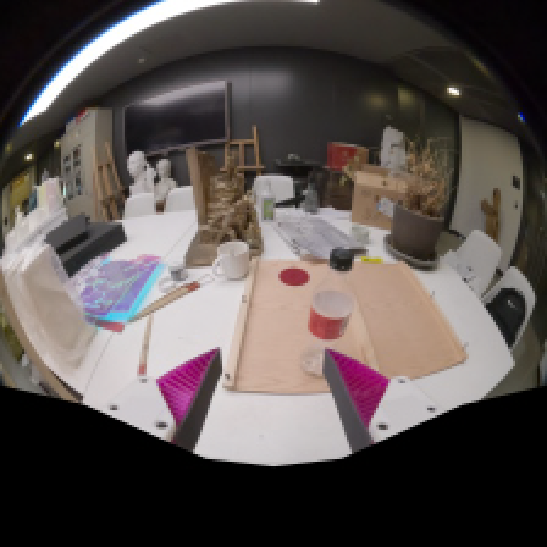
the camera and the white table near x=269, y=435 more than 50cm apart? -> nope
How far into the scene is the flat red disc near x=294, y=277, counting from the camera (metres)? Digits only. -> 0.625
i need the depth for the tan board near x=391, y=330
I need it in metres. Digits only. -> 0.440
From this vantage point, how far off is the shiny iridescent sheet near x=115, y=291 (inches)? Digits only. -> 19.7
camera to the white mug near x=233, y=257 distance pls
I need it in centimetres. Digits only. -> 56.9
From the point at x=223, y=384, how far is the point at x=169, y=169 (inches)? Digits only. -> 104.2
